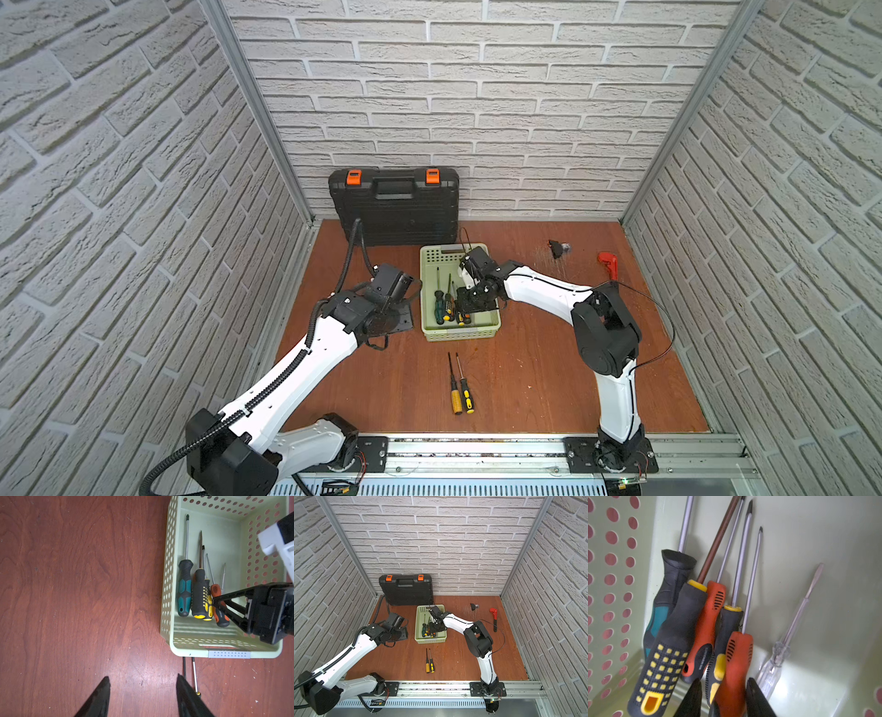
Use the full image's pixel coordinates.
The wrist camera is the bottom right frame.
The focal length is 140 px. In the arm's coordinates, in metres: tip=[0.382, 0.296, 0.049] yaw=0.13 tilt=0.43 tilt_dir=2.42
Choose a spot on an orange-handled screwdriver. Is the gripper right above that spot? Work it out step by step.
Orange-handled screwdriver: at (737, 657)
Spot straight below the gripper: (728, 688)
Offset right in the image ≈ 0.007 m
Offset up in the image ≈ 0.022 m
Image right, in the arm's axes = (cos(yaw), sin(yaw)) = (cos(0.13), sin(0.13)) = (0.992, 0.130)
Image up, in the arm's axes = (-sin(yaw), cos(yaw)) = (-0.130, 0.992)
Move = offset right × image right + offset up × image up = 0.007 × (0.992, 0.130) + 0.022 × (-0.130, 0.992) = (0.004, 0.023) m
Goal = tip + move = (0.382, 0.296) + (0.004, 0.023) = (0.386, 0.319) m
Distance to move = √(0.004² + 0.023²) = 0.023 m
Lined up (within 0.02 m)? 0.023 ≥ 0.02, so no
